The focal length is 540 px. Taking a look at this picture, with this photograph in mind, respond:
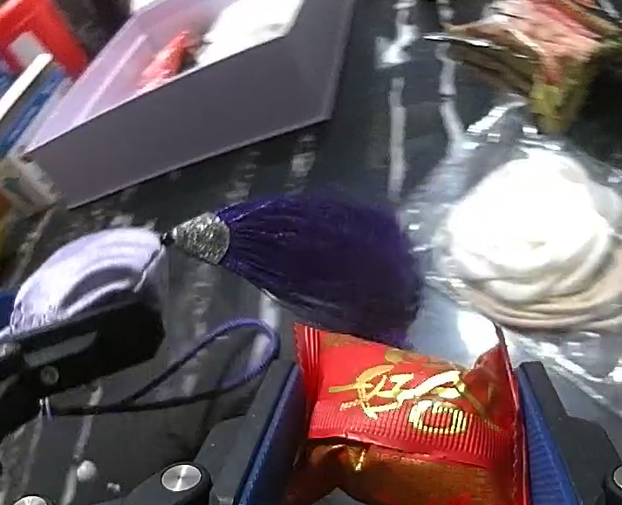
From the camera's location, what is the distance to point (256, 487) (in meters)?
0.083

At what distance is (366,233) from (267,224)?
3.4 cm

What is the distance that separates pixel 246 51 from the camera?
0.896 ft

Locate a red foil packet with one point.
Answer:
(420,439)

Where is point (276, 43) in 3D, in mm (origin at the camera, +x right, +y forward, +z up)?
(-21, 268, 109)

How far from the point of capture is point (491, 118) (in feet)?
0.686

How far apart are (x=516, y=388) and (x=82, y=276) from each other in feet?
0.392

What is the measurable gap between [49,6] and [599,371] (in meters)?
0.552

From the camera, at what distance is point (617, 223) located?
0.498 feet

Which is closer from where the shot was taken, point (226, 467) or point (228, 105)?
point (226, 467)

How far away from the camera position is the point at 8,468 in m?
0.238

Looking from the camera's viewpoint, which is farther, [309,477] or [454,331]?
[454,331]

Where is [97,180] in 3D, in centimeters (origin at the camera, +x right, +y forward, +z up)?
(-15.4, 36.1, 4.9)

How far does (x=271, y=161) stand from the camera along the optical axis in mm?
298

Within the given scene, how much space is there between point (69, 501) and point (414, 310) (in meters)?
0.175

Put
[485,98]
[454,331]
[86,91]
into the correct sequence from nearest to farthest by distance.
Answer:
[454,331], [485,98], [86,91]

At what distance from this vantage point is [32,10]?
435 mm

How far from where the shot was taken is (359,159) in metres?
0.264
